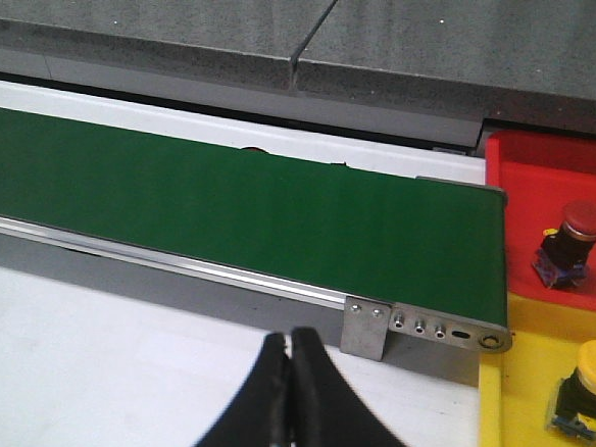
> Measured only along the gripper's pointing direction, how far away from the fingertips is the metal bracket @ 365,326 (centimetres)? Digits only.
23
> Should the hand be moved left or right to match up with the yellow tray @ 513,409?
right
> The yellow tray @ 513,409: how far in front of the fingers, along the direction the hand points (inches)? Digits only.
8
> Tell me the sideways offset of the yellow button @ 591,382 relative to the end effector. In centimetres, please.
18 right
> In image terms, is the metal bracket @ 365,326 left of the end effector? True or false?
false
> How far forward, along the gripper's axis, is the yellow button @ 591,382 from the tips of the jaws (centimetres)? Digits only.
16
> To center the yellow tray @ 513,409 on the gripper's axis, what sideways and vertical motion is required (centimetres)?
16 right, 18 down
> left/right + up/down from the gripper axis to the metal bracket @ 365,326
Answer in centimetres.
5 right, 12 down
